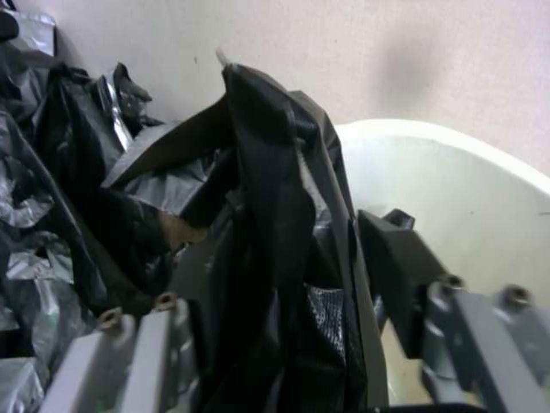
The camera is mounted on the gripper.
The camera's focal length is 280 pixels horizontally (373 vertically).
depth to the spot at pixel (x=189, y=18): 40.9 cm
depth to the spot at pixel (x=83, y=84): 39.0 cm
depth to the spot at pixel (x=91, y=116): 38.0 cm
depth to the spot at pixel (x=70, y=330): 31.6 cm
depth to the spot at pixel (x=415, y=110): 38.8 cm
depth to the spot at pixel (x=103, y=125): 38.5 cm
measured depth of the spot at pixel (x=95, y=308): 31.7 cm
